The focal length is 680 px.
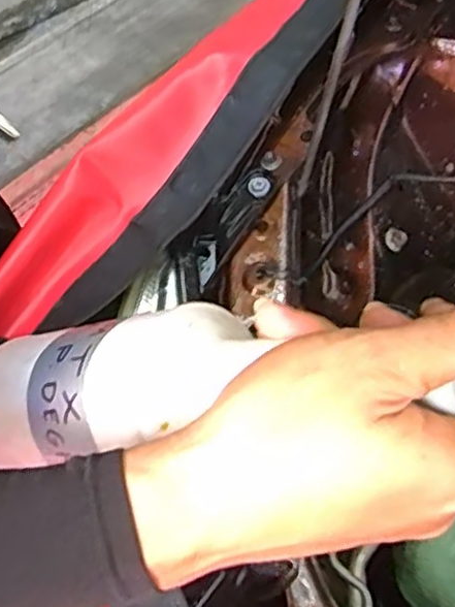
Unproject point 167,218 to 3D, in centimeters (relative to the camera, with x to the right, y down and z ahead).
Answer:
(-4.5, -6.4, 48.9)

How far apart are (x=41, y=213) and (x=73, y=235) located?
3.0 cm

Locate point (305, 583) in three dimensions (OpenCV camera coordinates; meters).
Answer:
(0.047, 0.177, 0.463)

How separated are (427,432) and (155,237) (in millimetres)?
299

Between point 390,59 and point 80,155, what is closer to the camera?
point 80,155

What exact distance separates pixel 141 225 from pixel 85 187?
0.162 ft

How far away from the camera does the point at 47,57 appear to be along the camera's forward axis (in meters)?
1.900

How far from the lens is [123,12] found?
76.83 inches

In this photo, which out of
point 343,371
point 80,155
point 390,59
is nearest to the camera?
point 343,371

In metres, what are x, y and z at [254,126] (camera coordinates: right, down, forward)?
(0.018, -0.135, 0.508)

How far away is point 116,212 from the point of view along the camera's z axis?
0.499 metres

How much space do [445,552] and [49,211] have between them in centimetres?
39.9

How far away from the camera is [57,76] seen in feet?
6.139

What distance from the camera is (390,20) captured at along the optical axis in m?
0.596

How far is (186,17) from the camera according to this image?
2.016 m

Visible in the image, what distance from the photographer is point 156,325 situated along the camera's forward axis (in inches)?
12.06

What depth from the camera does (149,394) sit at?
299 millimetres

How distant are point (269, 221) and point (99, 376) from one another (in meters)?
0.242

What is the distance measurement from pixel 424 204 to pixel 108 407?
463 millimetres

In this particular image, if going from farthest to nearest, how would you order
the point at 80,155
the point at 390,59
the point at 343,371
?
the point at 390,59 > the point at 80,155 > the point at 343,371

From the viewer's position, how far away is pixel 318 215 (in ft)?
2.147
